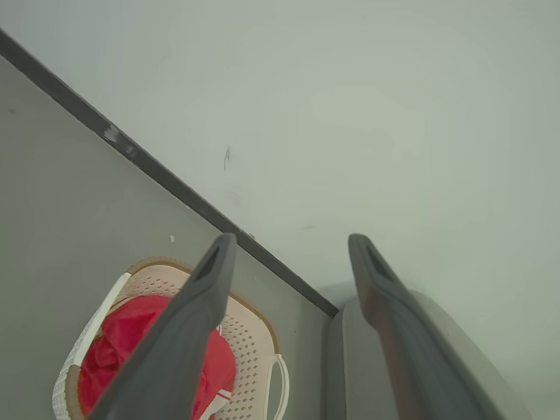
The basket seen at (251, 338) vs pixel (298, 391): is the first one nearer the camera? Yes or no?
Yes
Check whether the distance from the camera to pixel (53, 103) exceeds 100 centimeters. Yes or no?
No
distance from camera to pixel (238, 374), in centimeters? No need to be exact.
Depth: 51 centimeters.
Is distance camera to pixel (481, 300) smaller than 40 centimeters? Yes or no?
No
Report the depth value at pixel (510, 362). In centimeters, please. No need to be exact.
96 centimeters.
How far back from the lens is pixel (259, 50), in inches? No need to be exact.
19 inches.
